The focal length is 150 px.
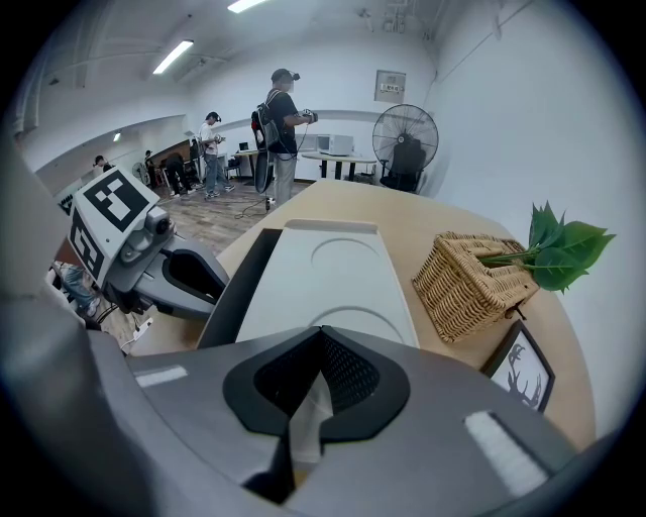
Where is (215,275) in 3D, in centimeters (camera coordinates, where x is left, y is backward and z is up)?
(13.3, -16.3, -2.6)

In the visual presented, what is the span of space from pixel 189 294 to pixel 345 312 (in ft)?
0.506

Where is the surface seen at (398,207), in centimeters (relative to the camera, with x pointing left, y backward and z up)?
(-25.9, -48.9, 16.4)

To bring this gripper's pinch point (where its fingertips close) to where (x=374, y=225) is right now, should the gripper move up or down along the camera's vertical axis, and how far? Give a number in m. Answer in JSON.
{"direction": "up", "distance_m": 0.095}

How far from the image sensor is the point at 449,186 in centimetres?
117.5

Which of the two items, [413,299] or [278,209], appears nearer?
[413,299]

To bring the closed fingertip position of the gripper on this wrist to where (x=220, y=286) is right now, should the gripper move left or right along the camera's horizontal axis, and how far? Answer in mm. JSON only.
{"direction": "left", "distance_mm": 115}

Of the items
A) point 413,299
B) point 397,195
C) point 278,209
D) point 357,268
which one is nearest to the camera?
point 357,268

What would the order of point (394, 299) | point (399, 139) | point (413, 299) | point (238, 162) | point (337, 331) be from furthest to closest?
point (238, 162) → point (399, 139) → point (413, 299) → point (394, 299) → point (337, 331)

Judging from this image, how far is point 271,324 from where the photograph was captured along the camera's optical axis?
0.112m

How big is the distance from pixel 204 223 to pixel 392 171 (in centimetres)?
294.2

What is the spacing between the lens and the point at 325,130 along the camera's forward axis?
2346 mm

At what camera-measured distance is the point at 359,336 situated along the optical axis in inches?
3.61

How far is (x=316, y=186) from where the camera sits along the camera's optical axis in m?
0.623

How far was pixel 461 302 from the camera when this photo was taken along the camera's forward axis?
0.454ft

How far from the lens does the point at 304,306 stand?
0.414 feet

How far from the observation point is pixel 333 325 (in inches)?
4.48

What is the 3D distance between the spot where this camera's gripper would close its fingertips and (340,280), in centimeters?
5.6

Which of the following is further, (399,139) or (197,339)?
(399,139)

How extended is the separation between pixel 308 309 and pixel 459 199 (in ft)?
5.020

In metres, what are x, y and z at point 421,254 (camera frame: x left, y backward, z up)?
(-0.211, -0.297, -0.001)

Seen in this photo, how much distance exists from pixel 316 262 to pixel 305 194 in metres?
0.440

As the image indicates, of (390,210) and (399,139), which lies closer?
(390,210)

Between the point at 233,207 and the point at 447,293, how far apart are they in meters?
2.825

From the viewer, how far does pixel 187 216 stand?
2095 mm

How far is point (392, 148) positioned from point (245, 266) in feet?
8.360

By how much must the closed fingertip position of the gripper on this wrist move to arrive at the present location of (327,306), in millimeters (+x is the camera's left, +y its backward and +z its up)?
(-10, -20, 8)
